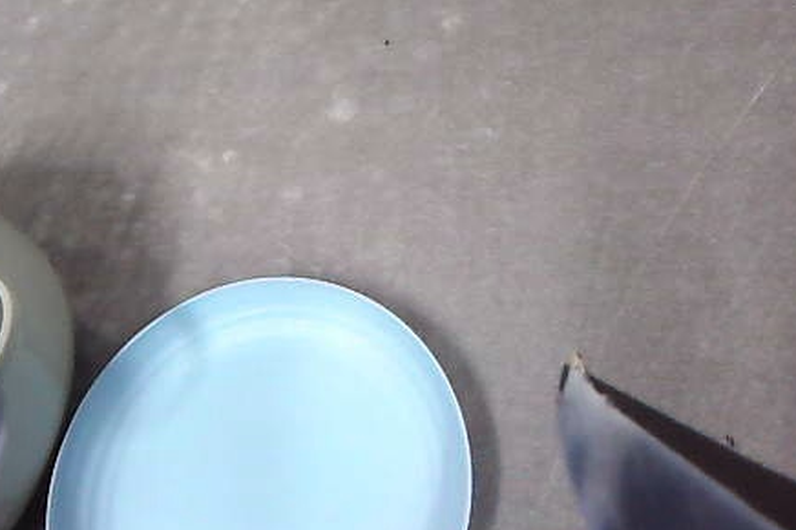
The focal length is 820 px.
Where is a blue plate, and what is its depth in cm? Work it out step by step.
Location: (269, 448)
Edges: (55, 473), (470, 473)
Size in pixels = 470 - 55 = 415 px
Real size: about 19.8 cm
Depth = focal length * real size / size in pixels = 820 * 19.8 / 415 = 39.1 cm
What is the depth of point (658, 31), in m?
0.457
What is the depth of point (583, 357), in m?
0.377
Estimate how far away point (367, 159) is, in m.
0.477
